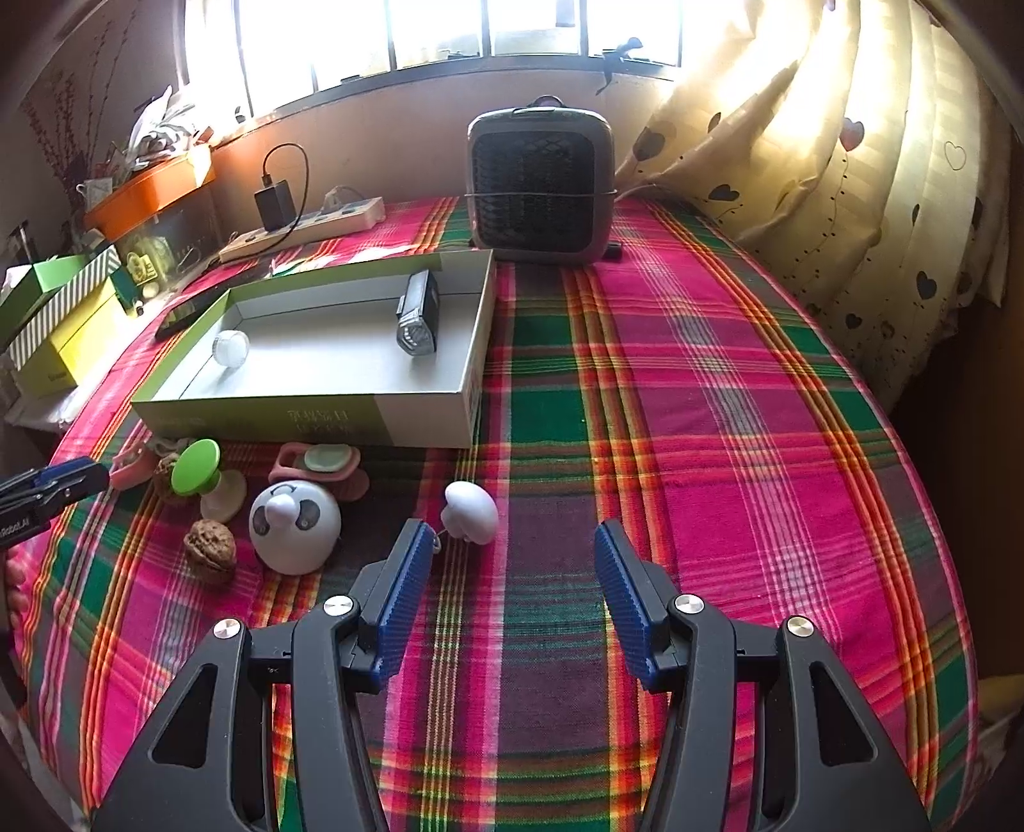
To drag the small heater @ (541,186) away from the green-topped mushroom toy @ (198,466), should I pull it leftward in the picture? Format: JSON
Answer: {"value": "no"}
Suppose the image were accidentally flipped left-to-right. On which side of centre would the white panda ball @ (295,524) then be, left or right? Format: JSON
Answer: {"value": "right"}
Suppose the small heater @ (541,186) and the green-topped mushroom toy @ (198,466) trade spots. Would the small heater @ (541,186) then be the one farther right in the image? Format: JSON
Answer: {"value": "no"}
If an outpainting tool extended the scene outward past the small white jar @ (231,347), away from the small white mushroom @ (472,510), which border would grow, right or left? Format: JSON
Answer: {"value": "left"}
Consider two claims. First: the green-topped mushroom toy @ (198,466) is farther from the lens than the black bike light @ (420,314). Second: the black bike light @ (420,314) is farther from the lens than the green-topped mushroom toy @ (198,466). Which one is correct, the second claim or the first claim? Format: JSON
Answer: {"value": "the second claim"}
